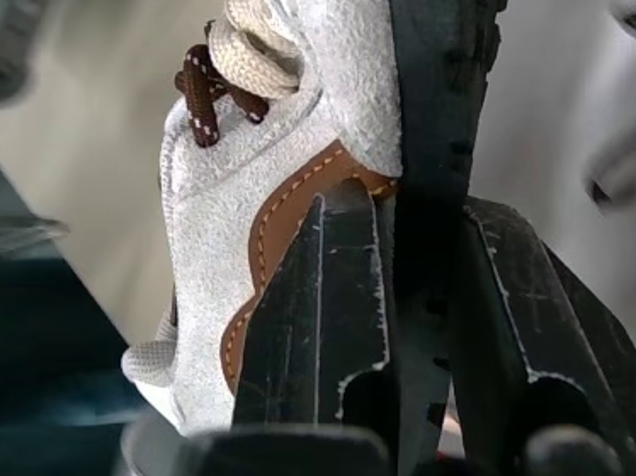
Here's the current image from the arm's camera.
Q1. In the actual world, the spot at pixel (x=352, y=260) is how far from the spot at pixel (x=606, y=43) (centimeters)?
A1. 17.8 centimetres

Q2. how far apart the spot at pixel (x=349, y=223) and the spot at pixel (x=141, y=447)
Measure in centimeters.
A2. 40.3 centimetres

Q3. In this picture, how far from the camera is the spot at pixel (x=352, y=260) (centimeters)?
A3. 7.7 centimetres

Q4. Depth of the spot at pixel (x=606, y=43) from the viewer (centimeters)?
A4. 21.4 centimetres

Q5. Check if the spot at pixel (x=349, y=223) is closer to camera than the spot at pixel (x=141, y=447). (yes/no)
A5. Yes

Q6. What depth would a depth sensor at the camera report for the spot at pixel (x=616, y=332) (centimeters)?
A6. 7.0 centimetres

